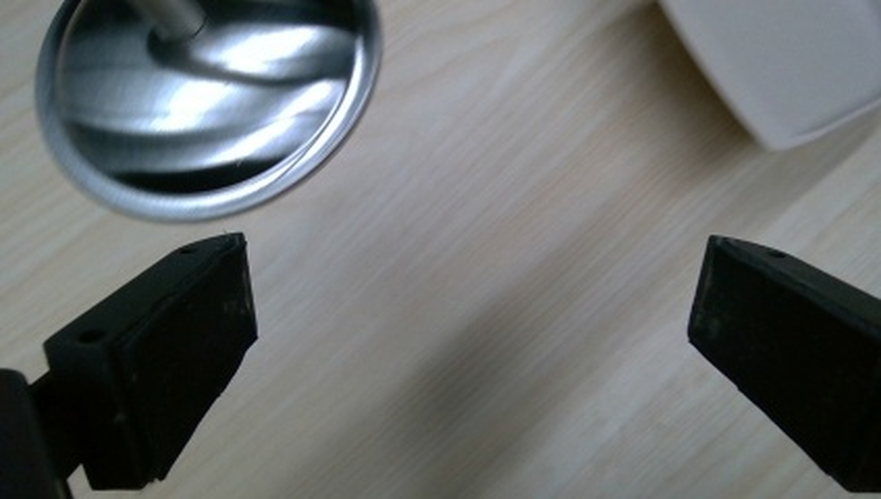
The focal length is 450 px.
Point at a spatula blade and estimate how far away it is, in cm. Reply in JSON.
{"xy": [788, 63], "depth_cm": 17.6}
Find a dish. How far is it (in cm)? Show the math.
Pixel: (206, 94)
Opposite edges: (38, 111), (362, 111)
Size in pixels = 362 - 38 = 324 px
Physical size ≈ 13.8 cm
Distance from the camera = focal length · physical size / size in pixels = 450 · 13.8 / 324 = 19.2 cm
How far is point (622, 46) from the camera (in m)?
0.183
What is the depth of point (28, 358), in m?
0.167
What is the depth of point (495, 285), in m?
0.163
